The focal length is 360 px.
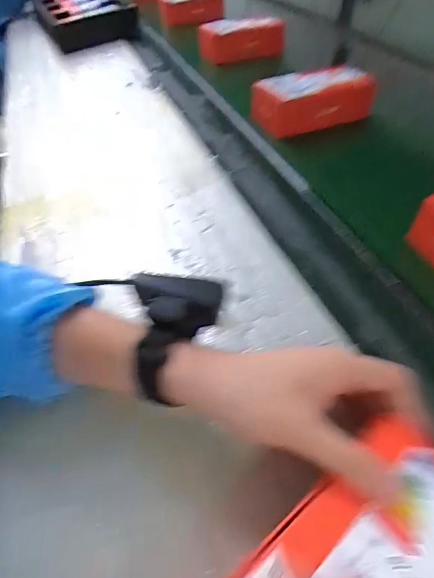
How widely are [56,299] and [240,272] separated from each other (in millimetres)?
187

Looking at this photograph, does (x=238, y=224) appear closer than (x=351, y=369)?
No

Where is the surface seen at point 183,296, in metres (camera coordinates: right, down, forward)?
(-0.025, 0.006, 0.266)

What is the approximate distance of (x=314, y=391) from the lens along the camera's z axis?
20.6 cm

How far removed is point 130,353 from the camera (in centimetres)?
24.1

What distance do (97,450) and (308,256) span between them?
10.89 inches

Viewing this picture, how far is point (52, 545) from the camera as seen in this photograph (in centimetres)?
23.5

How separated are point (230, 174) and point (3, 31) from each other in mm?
1133

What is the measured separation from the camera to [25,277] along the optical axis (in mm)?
278

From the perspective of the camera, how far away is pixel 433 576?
0.17 meters

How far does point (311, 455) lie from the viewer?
0.20m

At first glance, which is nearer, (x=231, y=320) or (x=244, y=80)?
(x=231, y=320)

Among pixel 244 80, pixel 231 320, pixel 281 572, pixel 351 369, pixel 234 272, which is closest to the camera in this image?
pixel 281 572

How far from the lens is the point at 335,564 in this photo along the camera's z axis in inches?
6.84

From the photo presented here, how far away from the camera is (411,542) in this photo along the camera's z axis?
17.6 cm

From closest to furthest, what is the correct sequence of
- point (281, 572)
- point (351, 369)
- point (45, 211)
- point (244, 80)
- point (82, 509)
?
point (281, 572)
point (351, 369)
point (82, 509)
point (45, 211)
point (244, 80)

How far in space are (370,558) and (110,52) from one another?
108.6 centimetres

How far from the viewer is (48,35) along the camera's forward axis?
3.400ft

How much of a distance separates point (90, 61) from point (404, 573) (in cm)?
115.2

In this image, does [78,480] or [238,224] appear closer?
[78,480]

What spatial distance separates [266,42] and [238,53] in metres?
0.08

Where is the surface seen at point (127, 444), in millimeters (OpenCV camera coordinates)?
(-70, 122, 280)

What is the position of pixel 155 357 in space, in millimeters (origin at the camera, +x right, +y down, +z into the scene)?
(-40, 45, 234)
